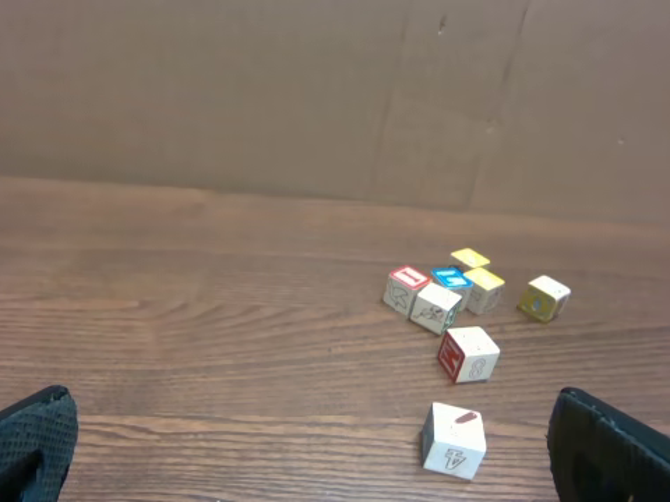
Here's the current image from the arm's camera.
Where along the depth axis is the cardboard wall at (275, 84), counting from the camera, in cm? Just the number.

54.9

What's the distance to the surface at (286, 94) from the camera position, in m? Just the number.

0.558

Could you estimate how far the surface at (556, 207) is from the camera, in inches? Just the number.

27.1

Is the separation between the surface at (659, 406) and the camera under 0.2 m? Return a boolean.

false

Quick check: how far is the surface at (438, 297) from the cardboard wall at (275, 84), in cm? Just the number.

33.0

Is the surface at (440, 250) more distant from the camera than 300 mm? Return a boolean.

true

